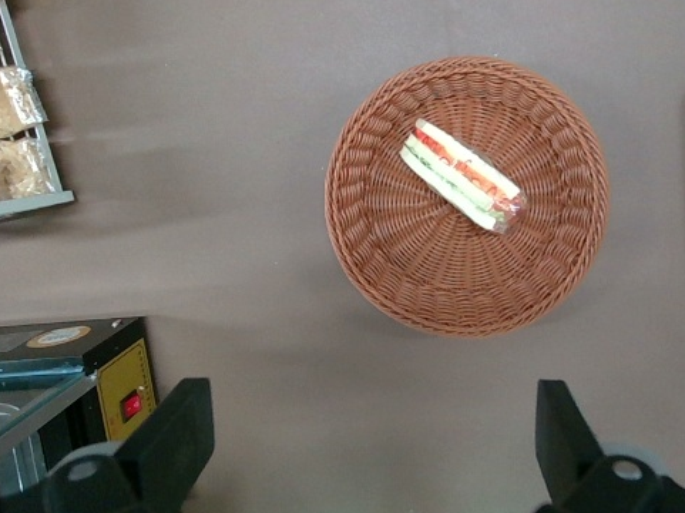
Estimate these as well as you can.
Looking at this photo's reflection in a mirror, which side of the picture is the sandwich on, left or right?
Answer: left
Would the basket at (388, 261) slide through a gap that the sandwich only barely fits through?
Answer: no
Which vertical edge of the frame is the closest one to the sandwich, left or right?
Answer: right
